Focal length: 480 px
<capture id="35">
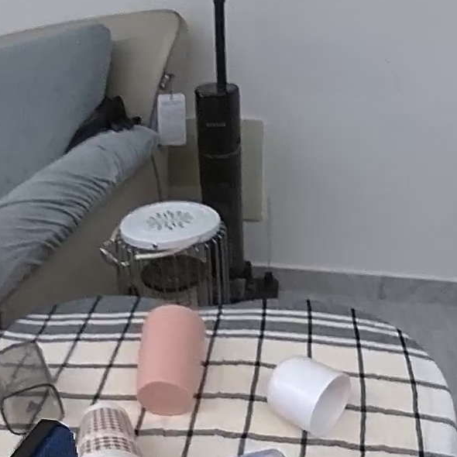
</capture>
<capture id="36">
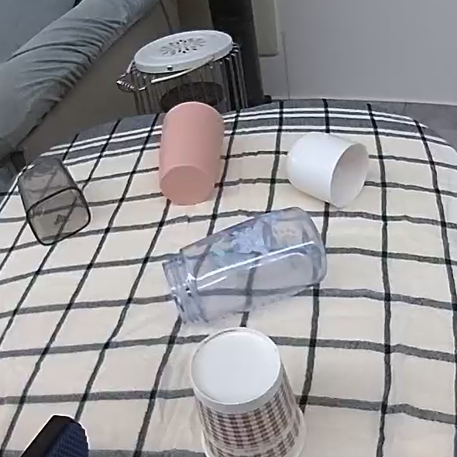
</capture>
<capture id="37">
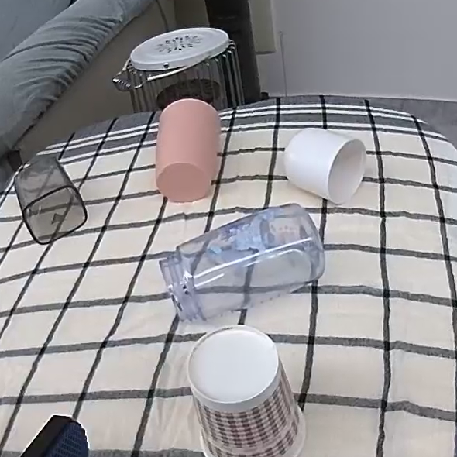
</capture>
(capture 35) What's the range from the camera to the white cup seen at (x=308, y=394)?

0.449 m

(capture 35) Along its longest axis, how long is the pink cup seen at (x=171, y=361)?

0.127 m

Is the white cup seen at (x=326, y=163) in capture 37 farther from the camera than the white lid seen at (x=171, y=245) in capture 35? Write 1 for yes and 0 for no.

0

